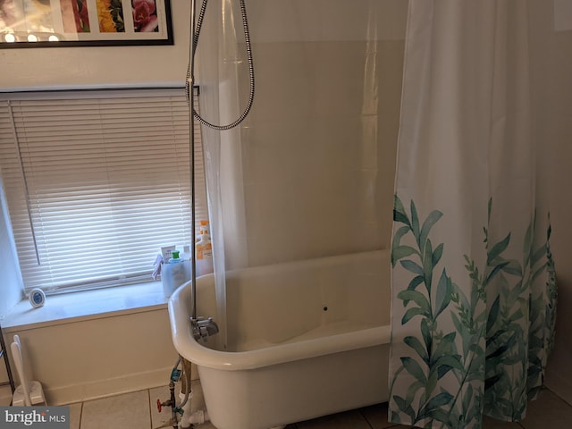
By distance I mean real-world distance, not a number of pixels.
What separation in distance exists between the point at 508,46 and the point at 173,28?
1.26 metres

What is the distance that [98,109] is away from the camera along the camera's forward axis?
2.03 m

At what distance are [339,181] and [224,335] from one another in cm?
84

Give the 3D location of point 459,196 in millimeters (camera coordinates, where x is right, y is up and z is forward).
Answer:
(508, 54, 1274)

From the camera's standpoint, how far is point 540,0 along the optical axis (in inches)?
52.2

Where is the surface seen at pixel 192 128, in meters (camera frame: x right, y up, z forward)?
(-0.33, 0.30, 1.53)

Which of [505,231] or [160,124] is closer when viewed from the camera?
[505,231]

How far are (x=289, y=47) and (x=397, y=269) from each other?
3.25ft

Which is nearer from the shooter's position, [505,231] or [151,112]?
[505,231]

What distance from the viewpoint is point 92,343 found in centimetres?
195

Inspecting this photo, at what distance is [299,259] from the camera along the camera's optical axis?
202cm

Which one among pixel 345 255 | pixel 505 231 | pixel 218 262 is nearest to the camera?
pixel 505 231

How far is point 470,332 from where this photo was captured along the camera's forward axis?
1.34 m

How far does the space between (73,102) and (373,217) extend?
1.47 metres

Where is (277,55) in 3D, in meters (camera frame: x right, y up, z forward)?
(-0.03, 0.64, 1.75)

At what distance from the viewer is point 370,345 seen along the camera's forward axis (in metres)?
1.49

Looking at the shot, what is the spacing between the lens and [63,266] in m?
2.14

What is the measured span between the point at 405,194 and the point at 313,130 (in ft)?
2.30

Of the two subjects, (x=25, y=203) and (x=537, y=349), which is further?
(x=25, y=203)

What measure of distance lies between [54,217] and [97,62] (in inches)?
31.2

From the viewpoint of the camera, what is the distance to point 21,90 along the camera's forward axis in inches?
74.0

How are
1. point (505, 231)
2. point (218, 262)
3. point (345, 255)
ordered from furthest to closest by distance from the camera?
point (345, 255) → point (218, 262) → point (505, 231)

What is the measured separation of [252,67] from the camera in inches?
60.3
